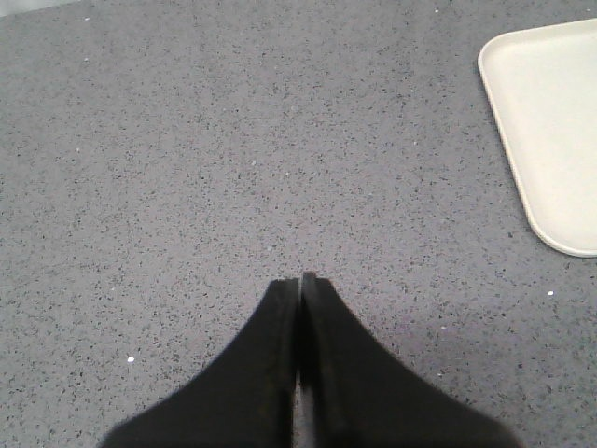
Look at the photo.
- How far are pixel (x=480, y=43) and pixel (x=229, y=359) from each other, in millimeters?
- about 441mm
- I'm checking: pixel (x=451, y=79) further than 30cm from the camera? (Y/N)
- Y
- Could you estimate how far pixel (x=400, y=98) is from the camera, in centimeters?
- about 42.3cm
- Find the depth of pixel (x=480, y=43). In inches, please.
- about 17.2in
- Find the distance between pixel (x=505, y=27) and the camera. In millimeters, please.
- about 441mm
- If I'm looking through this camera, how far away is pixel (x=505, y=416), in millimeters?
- about 281mm
